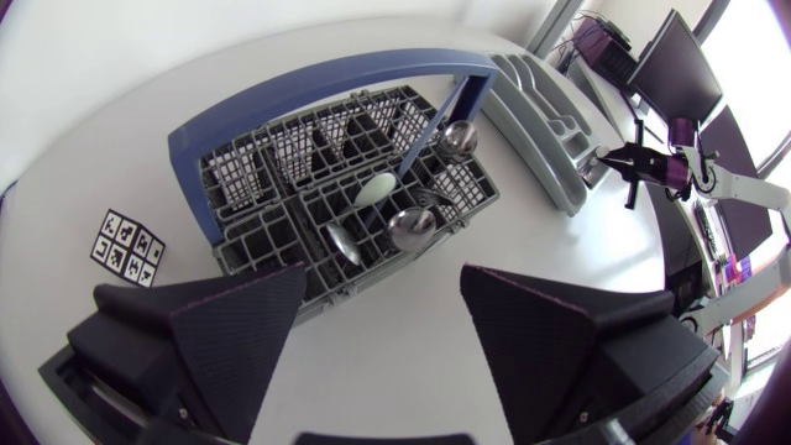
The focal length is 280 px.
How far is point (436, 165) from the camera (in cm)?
23.4
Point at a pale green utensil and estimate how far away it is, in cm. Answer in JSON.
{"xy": [375, 189], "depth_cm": 15.7}
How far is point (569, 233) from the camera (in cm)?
39.1
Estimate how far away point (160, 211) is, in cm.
26.3
